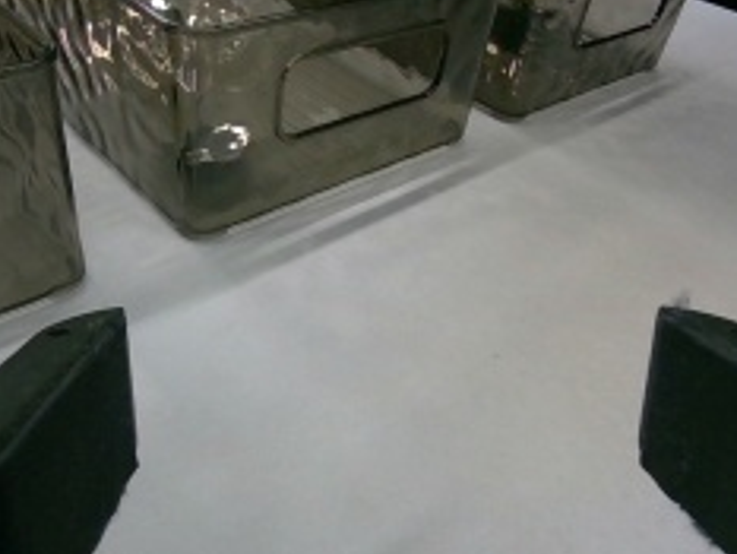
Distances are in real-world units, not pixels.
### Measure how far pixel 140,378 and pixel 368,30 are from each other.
roughly 5.5 inches

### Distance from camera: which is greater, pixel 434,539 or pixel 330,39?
I think pixel 330,39.

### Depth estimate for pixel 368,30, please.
Its depth is about 9.5 inches.

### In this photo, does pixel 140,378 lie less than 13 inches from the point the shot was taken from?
Yep.

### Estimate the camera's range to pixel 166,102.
Estimated at 8.5 inches.

